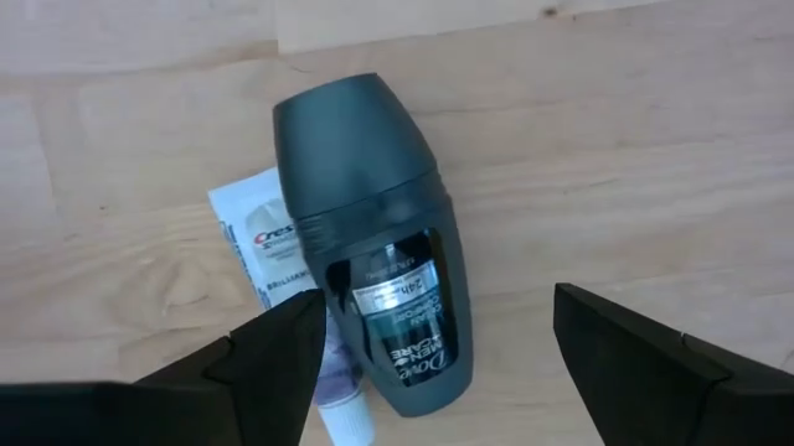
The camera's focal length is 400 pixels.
In camera-relative terms, what left/right, up/down and forward/back movement carries the tube at 279,268 to the position of the dark bottle at 371,236? Round it.
Answer: right 3 centimetres, up 1 centimetre, back 3 centimetres
Can you tell me if the dark bottle is narrow enough for a gripper that opens to 6 centimetres?
Answer: yes
